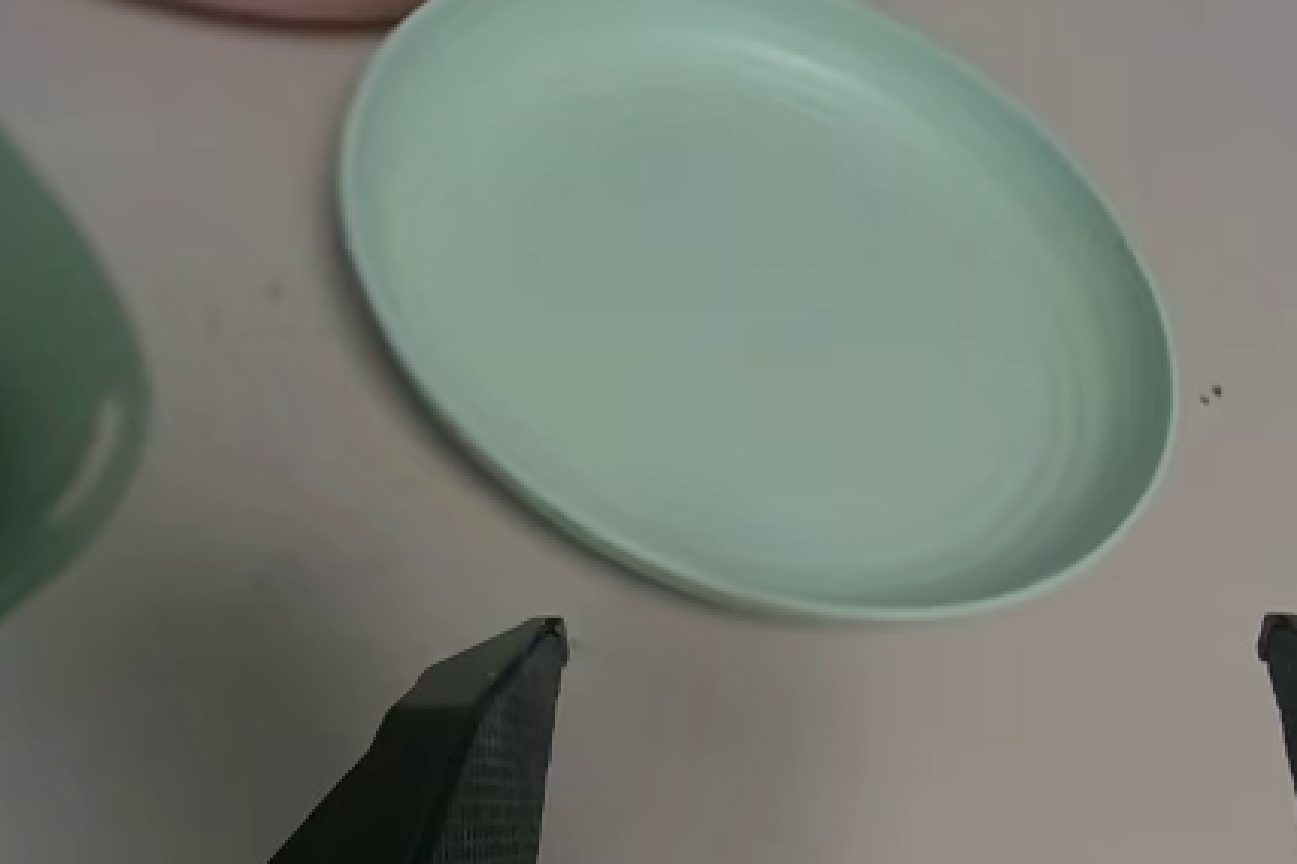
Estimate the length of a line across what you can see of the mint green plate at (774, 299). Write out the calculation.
Actual span ~ 18.2 cm
Endpoints: (350, 117), (1158, 464)
Span in pixels = sqrt((1158 - 350)**2 + (464 - 117)**2) = 879 px
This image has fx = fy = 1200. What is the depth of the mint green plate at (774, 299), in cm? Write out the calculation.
Depth = focal length * actual span / span in pixels = 1200 * 18.2 / 879 = 24.8 cm
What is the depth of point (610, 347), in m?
0.250
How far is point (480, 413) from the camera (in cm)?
23.0
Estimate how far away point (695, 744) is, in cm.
21.5
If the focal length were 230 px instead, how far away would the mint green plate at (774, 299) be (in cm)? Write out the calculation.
Depth = focal length * actual span / span in pixels = 230 * 18.2 / 879 = 4.8 cm
